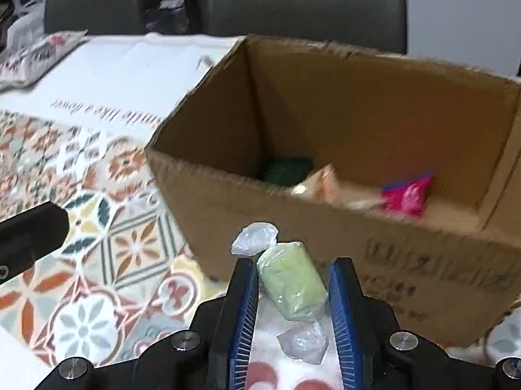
> If this photo were cropped to just its left half, would most of the tile-patterned cloth at (x=125, y=283) survive the crop?
yes
> Of two statements, 'the tile-patterned cloth at (x=125, y=283) is left of the centre' and 'the tile-patterned cloth at (x=125, y=283) is right of the centre', which is true, the second or the first?
the first
